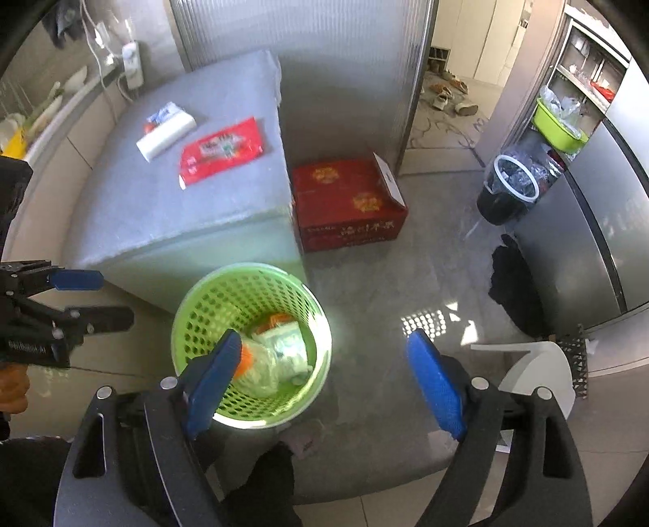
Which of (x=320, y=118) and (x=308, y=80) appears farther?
(x=320, y=118)

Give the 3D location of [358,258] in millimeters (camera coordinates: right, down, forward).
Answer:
(146, -36, 1004)

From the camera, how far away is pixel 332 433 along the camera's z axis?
0.74m

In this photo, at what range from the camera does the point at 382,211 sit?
0.86 meters

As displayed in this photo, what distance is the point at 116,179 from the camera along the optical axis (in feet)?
0.98

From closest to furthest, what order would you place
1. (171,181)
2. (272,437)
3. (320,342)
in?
(171,181) → (320,342) → (272,437)

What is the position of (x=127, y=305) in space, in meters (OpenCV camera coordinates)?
(-0.500, 0.097, 0.494)

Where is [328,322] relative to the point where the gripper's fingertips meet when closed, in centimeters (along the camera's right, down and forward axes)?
(2.3, 16.4, 78.0)

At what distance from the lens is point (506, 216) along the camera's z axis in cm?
98.4

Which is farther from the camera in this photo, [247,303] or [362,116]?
[362,116]

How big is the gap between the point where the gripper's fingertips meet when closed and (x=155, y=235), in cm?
24.2

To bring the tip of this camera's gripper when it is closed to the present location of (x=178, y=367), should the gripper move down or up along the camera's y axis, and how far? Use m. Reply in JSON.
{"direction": "down", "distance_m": 0.127}

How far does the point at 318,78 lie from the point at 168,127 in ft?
1.82

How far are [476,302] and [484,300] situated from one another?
5.1 cm

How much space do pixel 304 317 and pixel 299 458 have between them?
572 mm

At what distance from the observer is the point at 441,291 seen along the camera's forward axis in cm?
94.1

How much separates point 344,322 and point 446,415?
0.85m

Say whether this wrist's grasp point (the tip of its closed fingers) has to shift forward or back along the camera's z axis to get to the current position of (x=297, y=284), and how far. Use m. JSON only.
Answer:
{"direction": "forward", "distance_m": 0.259}

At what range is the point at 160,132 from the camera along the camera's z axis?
0.30m

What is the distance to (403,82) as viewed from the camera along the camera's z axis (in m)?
0.66

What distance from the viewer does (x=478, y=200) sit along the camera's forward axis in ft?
3.54

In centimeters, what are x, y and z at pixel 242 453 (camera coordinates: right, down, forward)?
(-28.6, 67.1, 68.6)

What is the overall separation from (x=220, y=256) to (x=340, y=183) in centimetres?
66.0

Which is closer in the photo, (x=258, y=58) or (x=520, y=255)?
(x=258, y=58)

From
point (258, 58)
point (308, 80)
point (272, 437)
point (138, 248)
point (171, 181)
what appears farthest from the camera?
point (272, 437)

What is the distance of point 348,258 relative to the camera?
3.305 feet

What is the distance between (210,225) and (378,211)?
0.70 m
